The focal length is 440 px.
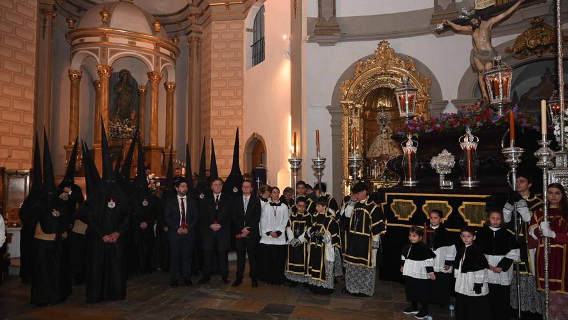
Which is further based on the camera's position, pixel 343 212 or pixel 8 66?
pixel 8 66

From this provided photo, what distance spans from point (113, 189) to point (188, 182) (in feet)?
5.85

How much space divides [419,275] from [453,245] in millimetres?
647

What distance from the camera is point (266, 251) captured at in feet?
24.1

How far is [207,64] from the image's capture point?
18.1 m

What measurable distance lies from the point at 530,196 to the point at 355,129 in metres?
6.43

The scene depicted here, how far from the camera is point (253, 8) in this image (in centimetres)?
1702

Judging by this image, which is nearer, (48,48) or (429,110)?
(429,110)

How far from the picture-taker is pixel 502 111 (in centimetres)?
688

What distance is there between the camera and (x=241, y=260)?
23.9 ft

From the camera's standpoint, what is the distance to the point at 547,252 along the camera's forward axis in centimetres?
464

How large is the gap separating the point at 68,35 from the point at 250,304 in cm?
1436

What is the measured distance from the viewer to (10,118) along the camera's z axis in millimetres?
12773

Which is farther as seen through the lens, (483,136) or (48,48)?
(48,48)

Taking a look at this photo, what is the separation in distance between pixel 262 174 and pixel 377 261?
23.7 feet

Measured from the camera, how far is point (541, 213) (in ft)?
16.8

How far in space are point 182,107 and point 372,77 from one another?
422 inches

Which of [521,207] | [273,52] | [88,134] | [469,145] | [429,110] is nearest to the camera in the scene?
[521,207]

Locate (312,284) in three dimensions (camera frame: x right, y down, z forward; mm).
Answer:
(423, 1877, 6680)

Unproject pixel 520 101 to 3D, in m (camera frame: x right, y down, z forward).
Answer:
(6.34, -1.56, 11.88)

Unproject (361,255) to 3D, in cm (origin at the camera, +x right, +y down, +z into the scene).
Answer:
(113, 139, 648)

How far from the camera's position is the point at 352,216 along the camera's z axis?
6762 mm

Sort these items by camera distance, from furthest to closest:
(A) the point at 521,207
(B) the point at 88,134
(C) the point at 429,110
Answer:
1. (B) the point at 88,134
2. (C) the point at 429,110
3. (A) the point at 521,207
